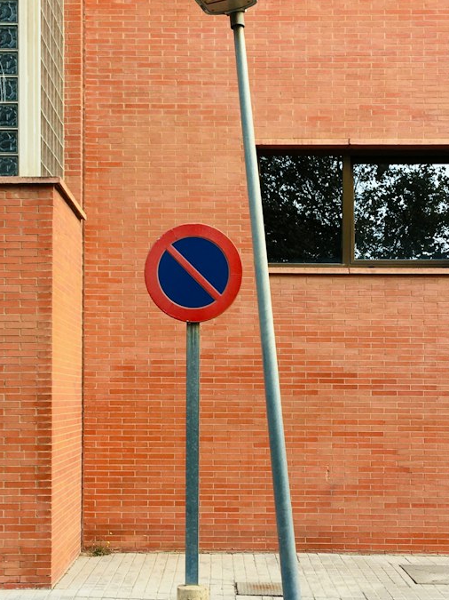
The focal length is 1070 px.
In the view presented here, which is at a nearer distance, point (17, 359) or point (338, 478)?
point (17, 359)

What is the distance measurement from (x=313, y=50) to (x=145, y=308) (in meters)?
2.93

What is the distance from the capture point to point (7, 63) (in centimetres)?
842

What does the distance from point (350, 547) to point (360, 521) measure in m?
0.25

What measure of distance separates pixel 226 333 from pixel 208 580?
7.75ft

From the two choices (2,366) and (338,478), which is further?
(338,478)

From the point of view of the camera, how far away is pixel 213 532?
9.85m

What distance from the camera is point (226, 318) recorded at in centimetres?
1000

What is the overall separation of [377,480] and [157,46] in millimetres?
4560

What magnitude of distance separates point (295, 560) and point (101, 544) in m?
3.68

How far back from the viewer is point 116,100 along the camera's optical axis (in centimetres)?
1006

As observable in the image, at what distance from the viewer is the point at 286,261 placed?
401 inches

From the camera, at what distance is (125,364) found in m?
9.98

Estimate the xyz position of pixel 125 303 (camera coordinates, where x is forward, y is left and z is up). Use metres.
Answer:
(10.01, 0.93, -0.03)

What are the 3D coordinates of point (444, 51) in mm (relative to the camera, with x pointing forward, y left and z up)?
(10096, -2079, 2354)

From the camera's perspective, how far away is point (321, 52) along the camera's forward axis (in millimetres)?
10099

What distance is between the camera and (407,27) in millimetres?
10095

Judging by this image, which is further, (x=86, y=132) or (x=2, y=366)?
(x=86, y=132)

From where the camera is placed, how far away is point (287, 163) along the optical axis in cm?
1021

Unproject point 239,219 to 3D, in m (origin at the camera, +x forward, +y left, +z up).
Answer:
(10.08, -0.14, 0.77)

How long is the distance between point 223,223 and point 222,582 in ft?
10.9
